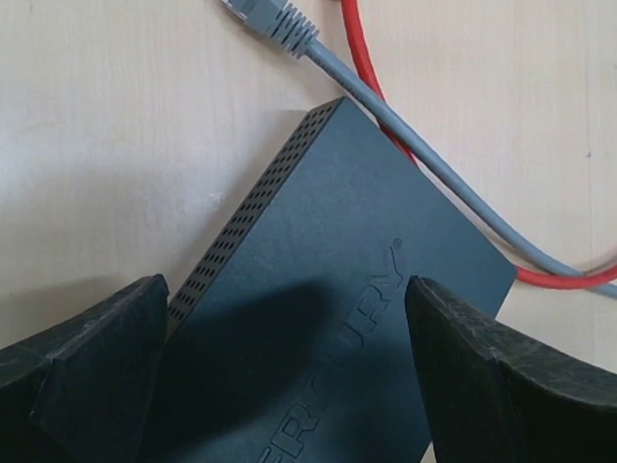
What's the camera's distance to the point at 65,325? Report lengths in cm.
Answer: In camera coordinates, the point at 65,325 has a depth of 10.4 cm.
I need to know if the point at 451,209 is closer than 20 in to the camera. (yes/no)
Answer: yes
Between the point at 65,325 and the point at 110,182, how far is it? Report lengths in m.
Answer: Measured in 3D, the distance from the point at 110,182 to the point at 65,325 is 0.064 m.
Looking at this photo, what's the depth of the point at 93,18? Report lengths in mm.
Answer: The camera sees the point at 93,18 at a depth of 155 mm.
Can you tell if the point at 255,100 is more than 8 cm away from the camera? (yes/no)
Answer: yes
